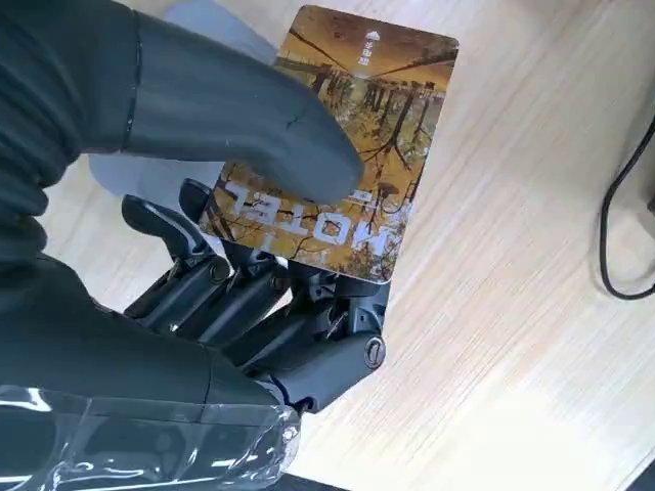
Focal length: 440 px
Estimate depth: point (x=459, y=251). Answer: 27cm
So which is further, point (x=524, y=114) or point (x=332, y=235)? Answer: Point (x=524, y=114)
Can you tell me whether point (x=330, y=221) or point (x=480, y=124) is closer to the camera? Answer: Point (x=330, y=221)
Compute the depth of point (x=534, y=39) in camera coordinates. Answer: 22cm
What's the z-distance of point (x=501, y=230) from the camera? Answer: 27cm
